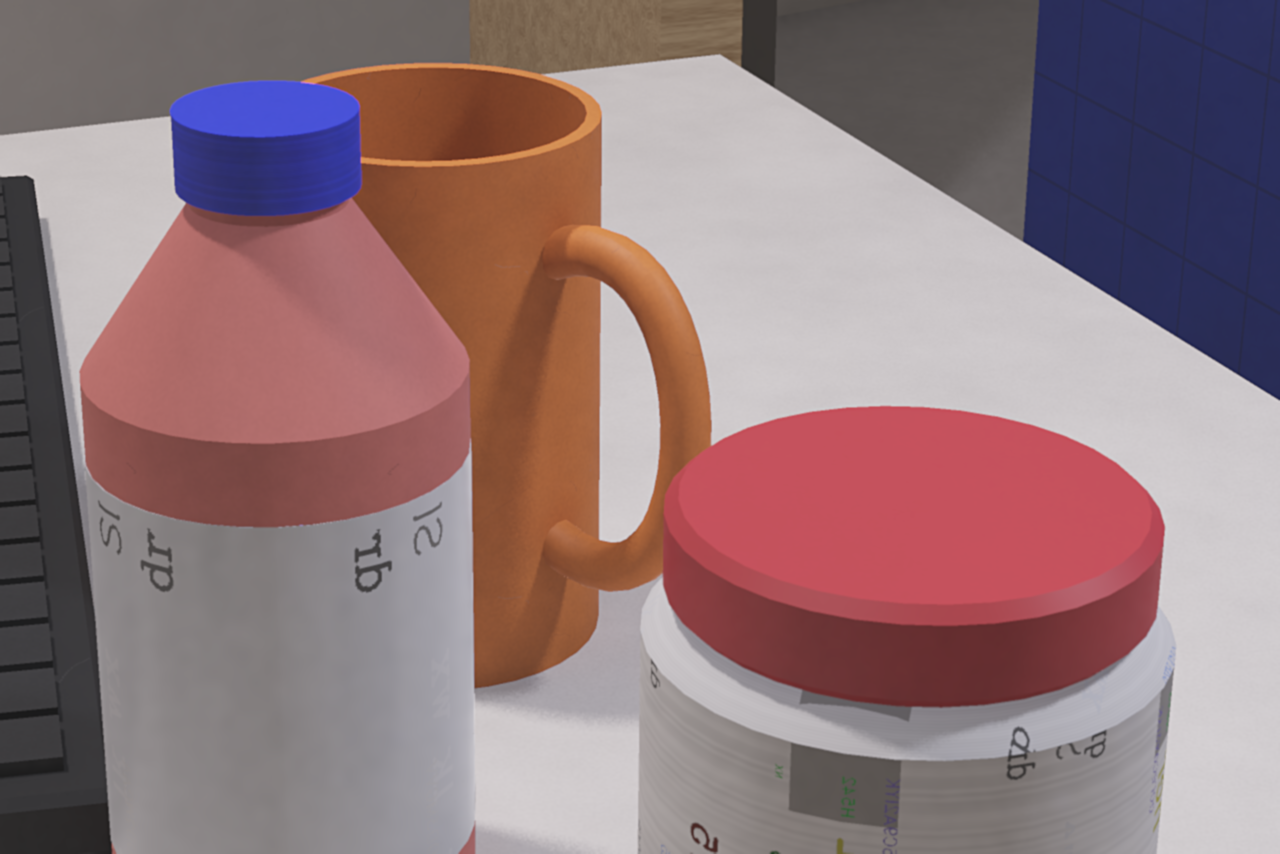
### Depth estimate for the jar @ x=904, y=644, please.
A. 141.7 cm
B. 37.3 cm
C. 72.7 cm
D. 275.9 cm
B. 37.3 cm

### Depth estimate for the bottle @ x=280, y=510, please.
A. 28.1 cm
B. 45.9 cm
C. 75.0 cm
B. 45.9 cm

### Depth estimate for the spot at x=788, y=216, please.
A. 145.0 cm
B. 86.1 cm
B. 86.1 cm

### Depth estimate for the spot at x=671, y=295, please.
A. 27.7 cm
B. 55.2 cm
B. 55.2 cm

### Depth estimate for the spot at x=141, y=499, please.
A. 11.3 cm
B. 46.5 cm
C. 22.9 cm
B. 46.5 cm

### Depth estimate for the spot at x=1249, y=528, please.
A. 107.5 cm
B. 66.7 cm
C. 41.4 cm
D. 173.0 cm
B. 66.7 cm

